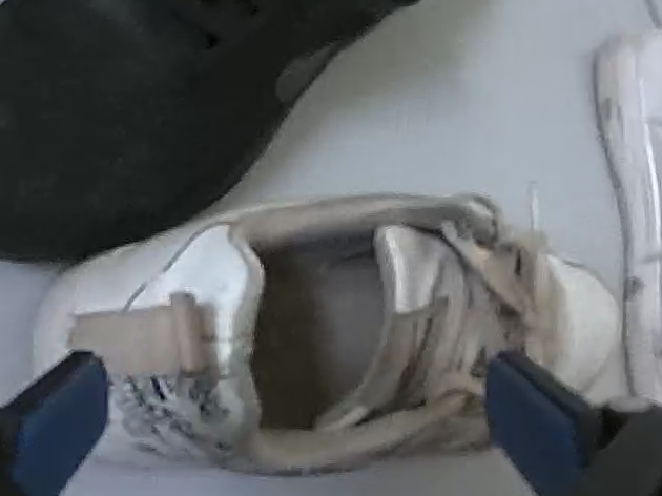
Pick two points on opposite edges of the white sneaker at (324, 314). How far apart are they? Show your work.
Actual span: about 8.5 cm
Endpoints: (314, 201), (339, 468)
Apparent span = sqrt((339 - 314)^2 + (468 - 201)^2) = 268 px
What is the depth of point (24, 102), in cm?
24.8
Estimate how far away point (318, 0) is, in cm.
28.1
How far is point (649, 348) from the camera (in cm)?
44.2
